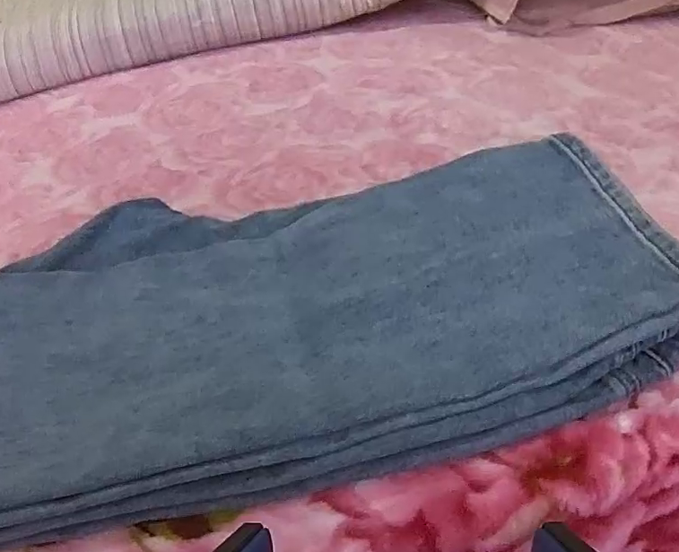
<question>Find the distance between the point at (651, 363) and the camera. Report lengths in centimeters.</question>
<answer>32.2</answer>
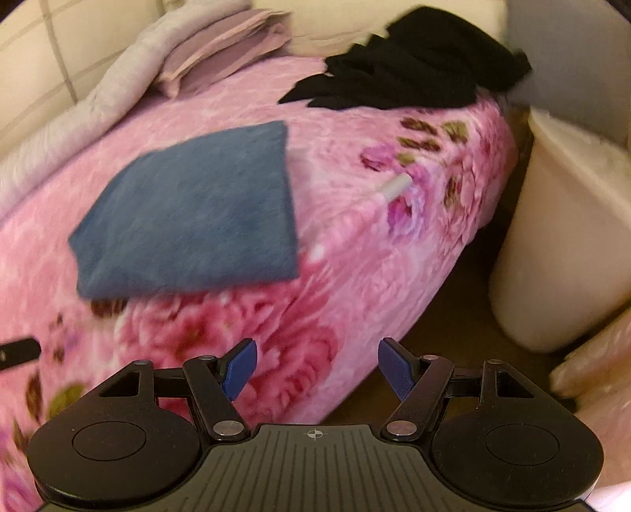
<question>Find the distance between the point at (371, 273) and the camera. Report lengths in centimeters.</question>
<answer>35.4</answer>
